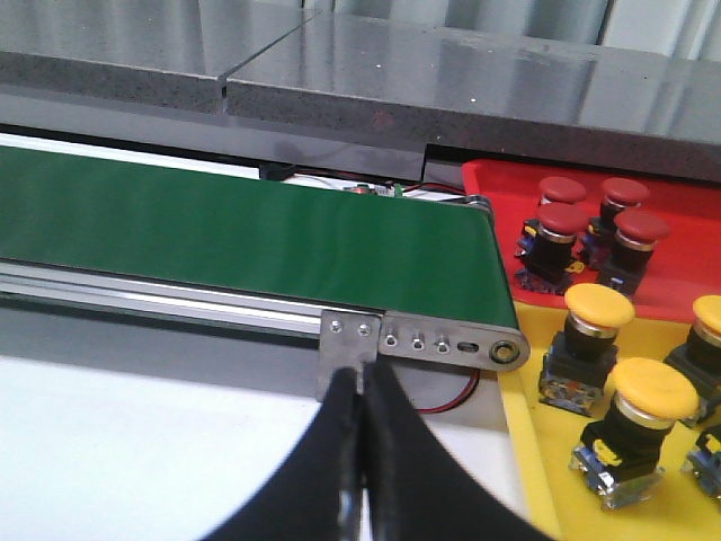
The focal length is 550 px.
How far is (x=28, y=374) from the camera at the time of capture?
1.088 ft

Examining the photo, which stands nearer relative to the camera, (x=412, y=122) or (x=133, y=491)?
(x=133, y=491)

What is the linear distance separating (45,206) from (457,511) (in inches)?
14.67

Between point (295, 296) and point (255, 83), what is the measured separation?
0.346 meters

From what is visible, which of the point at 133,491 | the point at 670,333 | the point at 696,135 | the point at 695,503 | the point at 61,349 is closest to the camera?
the point at 133,491

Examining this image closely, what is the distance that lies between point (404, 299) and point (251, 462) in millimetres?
120

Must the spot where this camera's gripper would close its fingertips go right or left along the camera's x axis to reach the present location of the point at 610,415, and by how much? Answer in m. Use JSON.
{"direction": "right", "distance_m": 0.126}

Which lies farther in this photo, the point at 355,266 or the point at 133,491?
the point at 355,266

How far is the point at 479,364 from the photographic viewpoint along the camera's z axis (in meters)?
0.307

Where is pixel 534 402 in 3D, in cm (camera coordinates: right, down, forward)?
(11.1, 9.1, 35.0)

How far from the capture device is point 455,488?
0.070 metres

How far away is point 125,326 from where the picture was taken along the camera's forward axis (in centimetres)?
37.6

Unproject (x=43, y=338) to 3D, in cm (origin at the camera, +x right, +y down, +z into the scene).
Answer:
(-20.1, 5.2, 35.9)

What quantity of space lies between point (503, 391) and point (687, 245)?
1.120 ft

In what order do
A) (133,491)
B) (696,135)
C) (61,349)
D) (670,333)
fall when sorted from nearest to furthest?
(133,491), (61,349), (670,333), (696,135)

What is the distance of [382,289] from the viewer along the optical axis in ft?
1.049

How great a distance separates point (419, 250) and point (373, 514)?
0.924 ft

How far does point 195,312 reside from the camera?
1.019 feet

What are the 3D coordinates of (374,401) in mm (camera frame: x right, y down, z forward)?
(3, 25, 95)

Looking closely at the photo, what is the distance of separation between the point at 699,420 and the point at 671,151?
319 millimetres

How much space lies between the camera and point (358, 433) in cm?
8.6

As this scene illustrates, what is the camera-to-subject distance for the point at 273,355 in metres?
0.365

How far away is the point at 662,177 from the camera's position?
58.8 centimetres

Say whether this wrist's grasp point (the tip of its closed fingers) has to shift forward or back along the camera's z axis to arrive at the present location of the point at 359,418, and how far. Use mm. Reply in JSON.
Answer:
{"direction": "back", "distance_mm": 27}

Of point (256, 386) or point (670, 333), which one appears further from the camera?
point (670, 333)

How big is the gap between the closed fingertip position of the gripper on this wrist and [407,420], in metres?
0.029

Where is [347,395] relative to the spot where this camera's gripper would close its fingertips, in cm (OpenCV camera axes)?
(-0.5, -0.8, -1.9)
